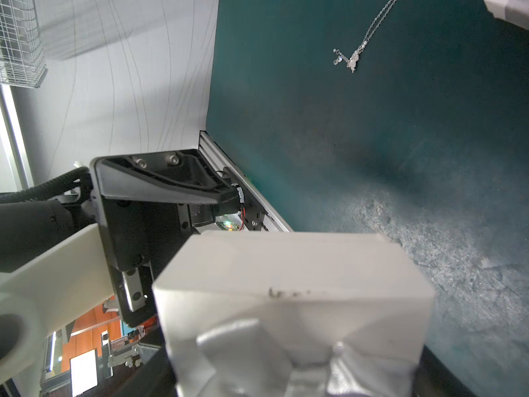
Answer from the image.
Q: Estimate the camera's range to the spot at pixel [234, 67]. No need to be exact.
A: Around 20 inches.
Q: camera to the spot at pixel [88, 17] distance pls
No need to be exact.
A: Around 19 inches.
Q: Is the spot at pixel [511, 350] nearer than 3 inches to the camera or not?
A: no
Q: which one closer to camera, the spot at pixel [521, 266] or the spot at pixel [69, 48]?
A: Going with the spot at pixel [521, 266].
